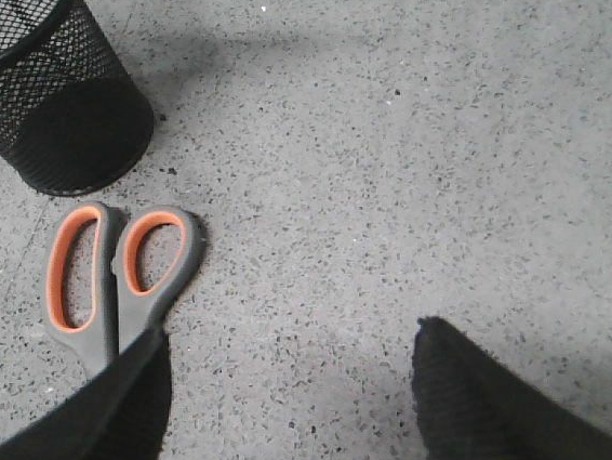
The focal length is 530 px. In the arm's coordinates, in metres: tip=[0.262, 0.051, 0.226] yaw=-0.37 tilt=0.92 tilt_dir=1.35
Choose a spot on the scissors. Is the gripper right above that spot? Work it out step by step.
Scissors: at (127, 307)
Spot straight below the gripper: (353, 440)
Offset right in the picture ≈ -0.096 m
Offset up in the picture ≈ 0.058 m
Picture right, in the arm's axes = (cos(yaw), sin(yaw)) = (cos(-0.37), sin(-0.37)) = (0.932, -0.362)
Picture up, in the arm's axes = (-sin(yaw), cos(yaw)) = (0.362, 0.932)
Move = offset right × picture right + offset up × picture up = -0.096 × (0.932, -0.362) + 0.058 × (0.362, 0.932) = (-0.068, 0.089) m
New position = tip + move = (0.262, 0.051) + (-0.068, 0.089) = (0.194, 0.140) m
Distance to move = √((-0.068)² + 0.089²) = 0.112 m
Lined up (within 0.02 m)? 0.112 ≥ 0.02, so no
